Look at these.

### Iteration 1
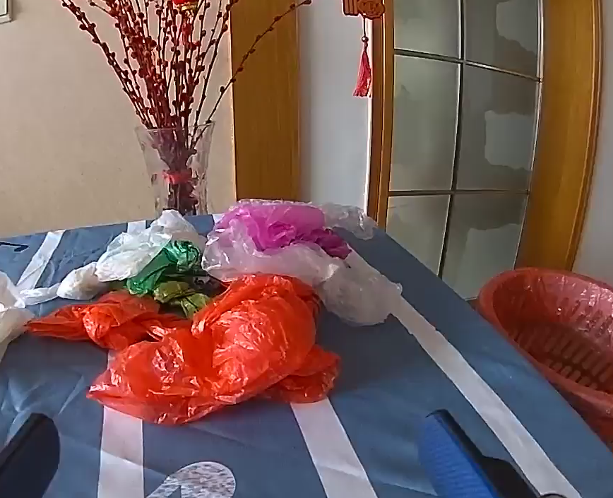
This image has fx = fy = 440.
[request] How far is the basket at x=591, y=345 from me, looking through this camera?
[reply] 52.6 centimetres.
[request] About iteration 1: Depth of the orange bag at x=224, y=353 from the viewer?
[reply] 27.3 centimetres.

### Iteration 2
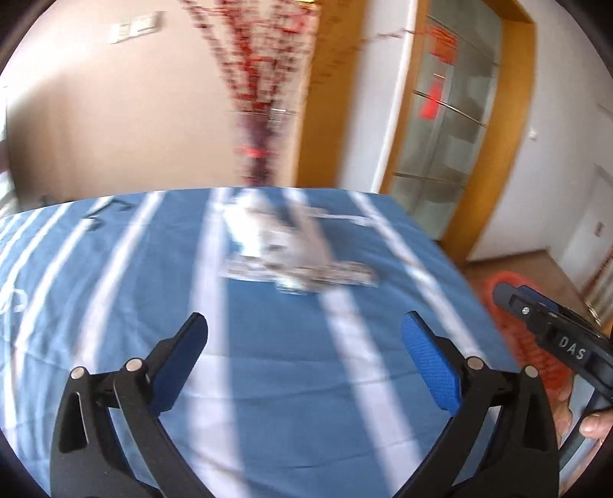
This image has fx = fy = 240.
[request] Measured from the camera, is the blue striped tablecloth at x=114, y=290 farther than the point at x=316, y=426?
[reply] Yep.
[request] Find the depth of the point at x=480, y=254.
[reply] 153.5 centimetres.
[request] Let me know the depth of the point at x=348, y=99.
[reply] 66.1 centimetres.

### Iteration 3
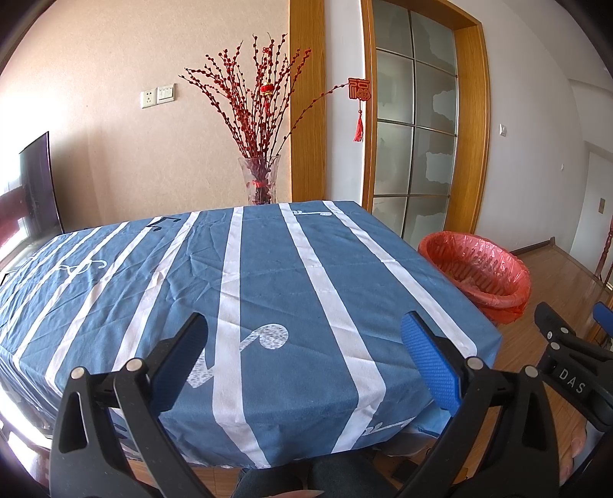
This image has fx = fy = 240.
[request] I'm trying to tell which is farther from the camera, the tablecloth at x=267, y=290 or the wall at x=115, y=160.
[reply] The wall.
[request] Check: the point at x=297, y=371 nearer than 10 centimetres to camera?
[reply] Nope.
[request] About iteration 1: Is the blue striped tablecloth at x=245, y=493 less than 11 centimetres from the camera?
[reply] Nope.
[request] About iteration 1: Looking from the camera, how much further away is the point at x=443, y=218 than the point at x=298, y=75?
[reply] 68.3 centimetres.
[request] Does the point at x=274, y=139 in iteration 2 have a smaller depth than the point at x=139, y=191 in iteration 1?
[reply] Yep.
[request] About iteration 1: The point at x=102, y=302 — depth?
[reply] 37.1 centimetres.
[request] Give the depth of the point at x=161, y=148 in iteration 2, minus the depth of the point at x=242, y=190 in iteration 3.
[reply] -38.6 centimetres.
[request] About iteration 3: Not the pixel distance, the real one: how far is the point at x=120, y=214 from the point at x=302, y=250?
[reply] 106.7 centimetres.
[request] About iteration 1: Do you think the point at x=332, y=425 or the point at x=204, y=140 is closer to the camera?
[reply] The point at x=332, y=425.
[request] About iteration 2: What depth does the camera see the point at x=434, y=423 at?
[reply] 13.7 centimetres.
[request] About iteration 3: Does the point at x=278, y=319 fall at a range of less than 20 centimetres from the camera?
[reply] Nope.
